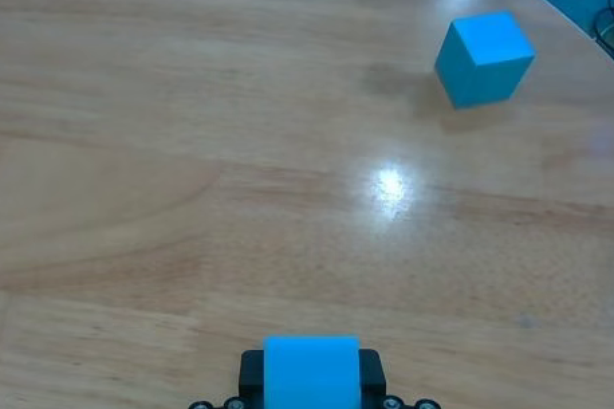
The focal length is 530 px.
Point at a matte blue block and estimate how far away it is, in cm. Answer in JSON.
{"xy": [485, 59], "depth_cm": 24.0}
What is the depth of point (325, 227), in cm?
23.3
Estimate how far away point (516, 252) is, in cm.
23.0
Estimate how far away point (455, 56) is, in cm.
25.4
